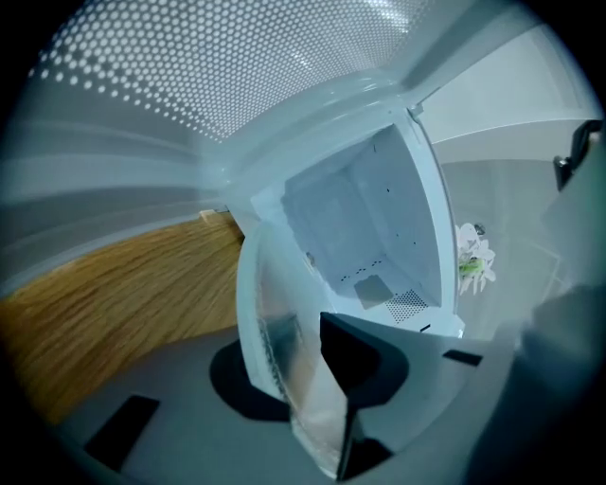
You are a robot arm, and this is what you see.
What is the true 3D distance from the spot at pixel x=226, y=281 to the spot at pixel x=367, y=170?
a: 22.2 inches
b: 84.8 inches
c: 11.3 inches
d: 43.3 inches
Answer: c
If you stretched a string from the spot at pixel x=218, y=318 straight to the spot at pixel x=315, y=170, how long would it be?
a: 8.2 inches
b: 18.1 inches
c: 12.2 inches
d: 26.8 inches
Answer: c
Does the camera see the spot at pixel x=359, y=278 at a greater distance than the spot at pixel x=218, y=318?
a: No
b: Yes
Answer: b
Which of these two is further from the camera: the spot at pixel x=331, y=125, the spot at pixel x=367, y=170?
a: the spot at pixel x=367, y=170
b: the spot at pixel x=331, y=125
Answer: a
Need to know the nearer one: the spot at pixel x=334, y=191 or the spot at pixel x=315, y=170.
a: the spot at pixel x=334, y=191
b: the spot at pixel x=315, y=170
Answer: b
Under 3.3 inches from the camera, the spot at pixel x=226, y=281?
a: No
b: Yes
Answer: a
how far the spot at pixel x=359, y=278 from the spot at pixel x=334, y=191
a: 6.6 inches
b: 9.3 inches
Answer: b
